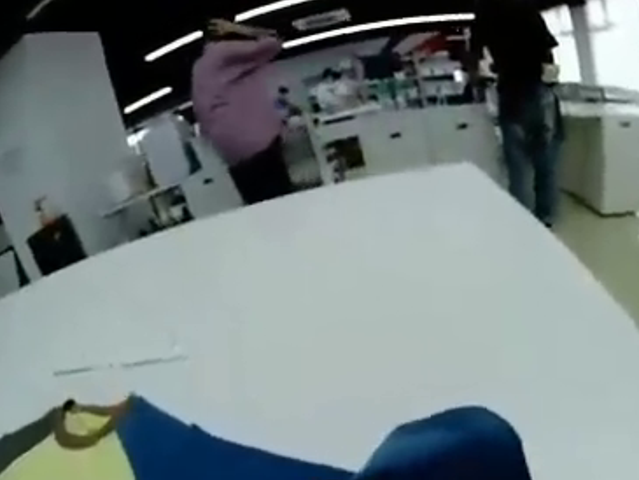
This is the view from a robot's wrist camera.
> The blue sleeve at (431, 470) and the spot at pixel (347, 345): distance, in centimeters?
24.3 cm
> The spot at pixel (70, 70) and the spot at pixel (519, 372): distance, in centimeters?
363.4 cm
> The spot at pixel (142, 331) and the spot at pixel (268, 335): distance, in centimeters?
22.7 cm
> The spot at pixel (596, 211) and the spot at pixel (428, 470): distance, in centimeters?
277.8 cm
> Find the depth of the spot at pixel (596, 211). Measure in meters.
2.105 m
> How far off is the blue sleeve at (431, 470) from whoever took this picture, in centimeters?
10.5 cm
